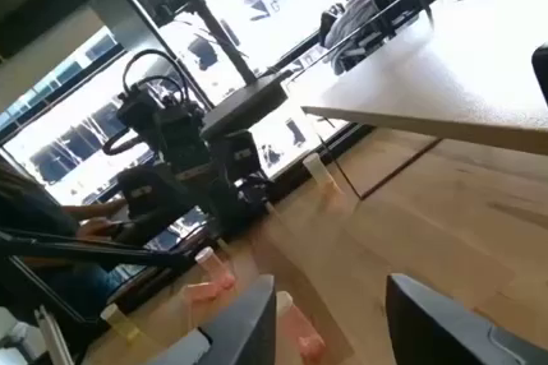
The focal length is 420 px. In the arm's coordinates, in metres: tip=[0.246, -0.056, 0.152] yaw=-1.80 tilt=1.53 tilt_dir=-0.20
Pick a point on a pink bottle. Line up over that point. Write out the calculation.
Pink bottle: pixel (296, 327)
Spot straight below the gripper: below the picture
Offset right in the picture ≈ -0.121 m
Offset up in the picture ≈ 0.246 m
Picture right, in the arm's axes = (cos(yaw), sin(yaw)) = (cos(-1.80), sin(-1.80)) = (-0.227, -0.974)
Picture up, in the arm's axes = (-sin(yaw), cos(yaw)) = (0.974, -0.227)
Move = offset right · picture right + offset up · picture up = -0.121 · (-0.227, -0.974) + 0.246 · (0.974, -0.227) = (0.267, 0.062) m
Target = tip + move = (0.246, -0.056) + (0.267, 0.062) = (0.513, 0.006) m
Distance to move = √(0.267² + 0.062²) = 0.274 m
Lined up to begin with (within 0.02 m)? 0.274 ≥ 0.02, so no
